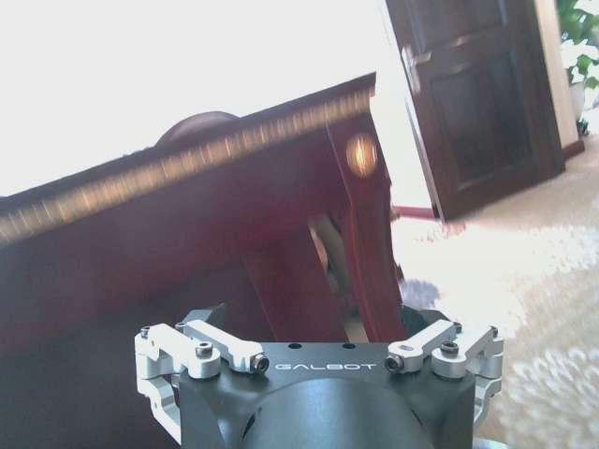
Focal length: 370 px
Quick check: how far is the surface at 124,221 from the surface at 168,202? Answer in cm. 4.8cm or so.
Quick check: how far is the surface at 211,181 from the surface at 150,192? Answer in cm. 6.3cm or so.
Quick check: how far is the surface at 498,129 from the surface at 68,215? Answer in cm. 224.5cm or so.
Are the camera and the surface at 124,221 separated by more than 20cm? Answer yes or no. Yes.
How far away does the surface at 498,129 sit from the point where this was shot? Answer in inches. Close to 80.8in.
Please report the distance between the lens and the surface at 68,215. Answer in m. Its depth is about 0.352m.
